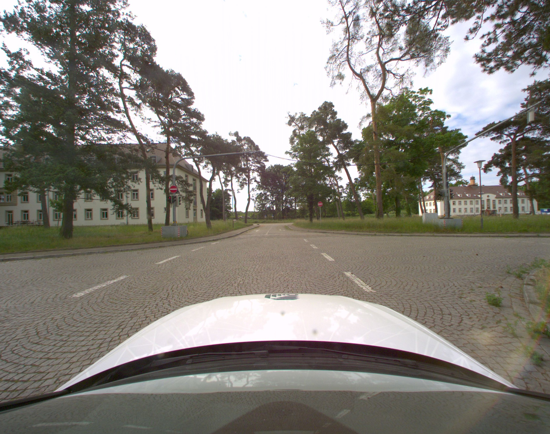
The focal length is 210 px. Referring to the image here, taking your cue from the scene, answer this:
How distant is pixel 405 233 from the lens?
667 inches

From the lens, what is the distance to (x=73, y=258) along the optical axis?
899cm

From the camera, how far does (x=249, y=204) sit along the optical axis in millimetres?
46062

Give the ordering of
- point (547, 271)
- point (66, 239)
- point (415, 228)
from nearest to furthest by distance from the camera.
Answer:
point (547, 271) < point (66, 239) < point (415, 228)

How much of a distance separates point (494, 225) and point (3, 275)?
2623 cm

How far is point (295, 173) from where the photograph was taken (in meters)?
30.4

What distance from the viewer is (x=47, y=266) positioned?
24.0 feet

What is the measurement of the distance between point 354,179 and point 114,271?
31292 millimetres

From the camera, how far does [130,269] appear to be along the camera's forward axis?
6.45 metres

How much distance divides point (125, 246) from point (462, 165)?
60.0 metres

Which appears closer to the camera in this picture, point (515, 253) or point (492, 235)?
point (515, 253)

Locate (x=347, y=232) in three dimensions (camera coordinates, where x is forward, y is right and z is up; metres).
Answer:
(19.66, 6.51, -1.55)

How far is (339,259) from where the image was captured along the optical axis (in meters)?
7.19

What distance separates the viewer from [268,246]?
10.6 m

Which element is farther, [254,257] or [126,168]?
[126,168]

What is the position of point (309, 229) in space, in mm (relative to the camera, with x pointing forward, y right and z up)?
(24433, 3640, -1654)

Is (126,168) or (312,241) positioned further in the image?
(126,168)

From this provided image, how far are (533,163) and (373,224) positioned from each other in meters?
17.4

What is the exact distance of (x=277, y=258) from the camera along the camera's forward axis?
24.8 ft

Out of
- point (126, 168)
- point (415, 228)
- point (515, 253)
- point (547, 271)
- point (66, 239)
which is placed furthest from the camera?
point (415, 228)

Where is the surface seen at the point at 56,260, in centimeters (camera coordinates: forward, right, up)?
(865, -934, -184)

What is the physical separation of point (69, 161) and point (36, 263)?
897cm

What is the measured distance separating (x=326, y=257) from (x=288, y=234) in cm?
1084
